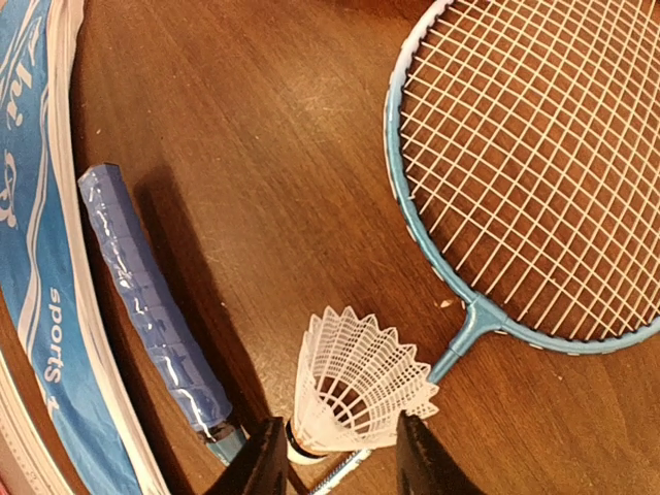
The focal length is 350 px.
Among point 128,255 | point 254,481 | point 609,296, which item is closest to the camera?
point 254,481

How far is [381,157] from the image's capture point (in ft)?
0.52

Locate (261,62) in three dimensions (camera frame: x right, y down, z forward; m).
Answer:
(-0.041, -0.101, 0.172)

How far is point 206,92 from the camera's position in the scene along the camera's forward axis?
0.592 feet

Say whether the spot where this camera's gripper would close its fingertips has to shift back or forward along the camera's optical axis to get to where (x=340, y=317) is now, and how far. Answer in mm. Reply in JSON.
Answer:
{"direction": "forward", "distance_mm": 71}

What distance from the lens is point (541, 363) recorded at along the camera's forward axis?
14.1cm

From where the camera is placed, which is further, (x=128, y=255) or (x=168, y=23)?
(x=168, y=23)

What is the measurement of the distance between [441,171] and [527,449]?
0.485ft

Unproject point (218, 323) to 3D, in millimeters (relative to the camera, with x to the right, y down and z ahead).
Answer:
(-63, 42, 179)

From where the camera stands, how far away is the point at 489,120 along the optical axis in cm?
14.3

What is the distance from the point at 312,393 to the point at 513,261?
10.9 cm

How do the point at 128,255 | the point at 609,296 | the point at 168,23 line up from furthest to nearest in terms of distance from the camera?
the point at 168,23 → the point at 128,255 → the point at 609,296

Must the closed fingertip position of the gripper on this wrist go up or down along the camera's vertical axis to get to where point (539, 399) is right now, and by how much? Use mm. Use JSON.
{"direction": "down", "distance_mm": 21}

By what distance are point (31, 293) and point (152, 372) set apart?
0.451ft

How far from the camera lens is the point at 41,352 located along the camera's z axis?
197 mm

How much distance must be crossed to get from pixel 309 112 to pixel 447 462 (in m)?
0.16

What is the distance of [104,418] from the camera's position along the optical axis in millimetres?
192

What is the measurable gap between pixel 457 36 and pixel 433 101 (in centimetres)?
4.0

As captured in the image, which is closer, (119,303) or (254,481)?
(254,481)

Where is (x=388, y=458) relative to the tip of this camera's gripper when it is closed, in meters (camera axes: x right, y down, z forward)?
(0.026, 0.056, 0.066)

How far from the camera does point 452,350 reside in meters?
0.14

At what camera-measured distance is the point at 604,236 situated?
0.13 meters

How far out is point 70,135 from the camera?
212 millimetres

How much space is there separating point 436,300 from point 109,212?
17.2 centimetres

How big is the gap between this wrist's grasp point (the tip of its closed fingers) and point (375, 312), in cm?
7.3

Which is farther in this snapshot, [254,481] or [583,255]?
[583,255]

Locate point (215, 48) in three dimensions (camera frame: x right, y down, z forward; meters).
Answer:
(-0.072, -0.118, 0.180)
